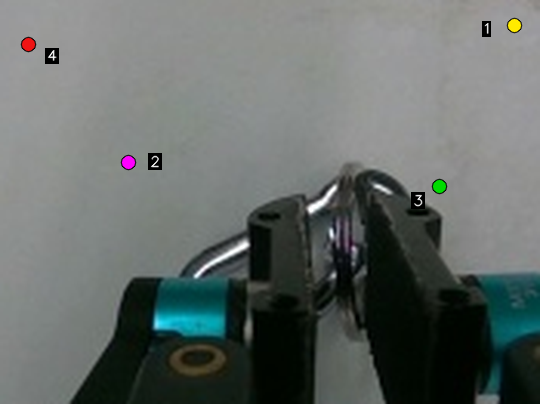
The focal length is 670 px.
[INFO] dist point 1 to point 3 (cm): 3.9
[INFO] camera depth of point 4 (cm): 14.4
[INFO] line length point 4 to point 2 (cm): 3.6
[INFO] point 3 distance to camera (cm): 13.1
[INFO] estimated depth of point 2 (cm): 13.5
